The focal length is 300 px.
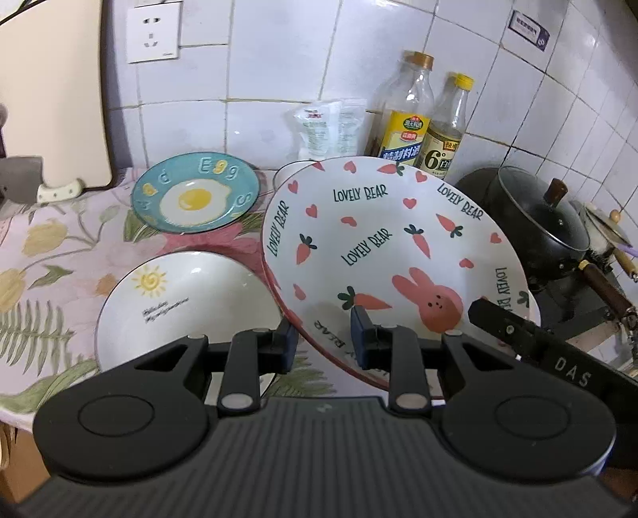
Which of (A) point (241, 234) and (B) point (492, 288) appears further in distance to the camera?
(A) point (241, 234)

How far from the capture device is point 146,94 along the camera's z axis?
36.5cm

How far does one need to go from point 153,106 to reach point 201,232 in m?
0.23

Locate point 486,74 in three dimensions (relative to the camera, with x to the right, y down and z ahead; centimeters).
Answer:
(30.5, -32.5, 42.1)

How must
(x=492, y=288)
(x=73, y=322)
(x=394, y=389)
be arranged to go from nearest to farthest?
(x=394, y=389)
(x=492, y=288)
(x=73, y=322)

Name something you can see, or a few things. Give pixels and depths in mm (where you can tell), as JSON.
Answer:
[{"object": "worktop", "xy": [52, 255]}, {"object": "tilted carrot plate", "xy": [383, 247], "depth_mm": 220}]

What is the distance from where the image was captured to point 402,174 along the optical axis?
0.823 ft

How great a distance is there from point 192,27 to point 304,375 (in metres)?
0.47

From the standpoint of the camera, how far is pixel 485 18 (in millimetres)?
334

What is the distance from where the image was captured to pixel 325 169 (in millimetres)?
227

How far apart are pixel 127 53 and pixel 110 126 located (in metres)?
0.12

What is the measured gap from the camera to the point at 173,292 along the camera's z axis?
306 mm

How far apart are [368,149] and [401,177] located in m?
0.28

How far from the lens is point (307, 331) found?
135mm

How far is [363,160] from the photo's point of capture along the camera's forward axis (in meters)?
0.24

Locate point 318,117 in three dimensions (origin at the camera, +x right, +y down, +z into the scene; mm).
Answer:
(-5, -205, 431)

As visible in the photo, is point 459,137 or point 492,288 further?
point 459,137

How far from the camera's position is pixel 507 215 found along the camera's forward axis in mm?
450
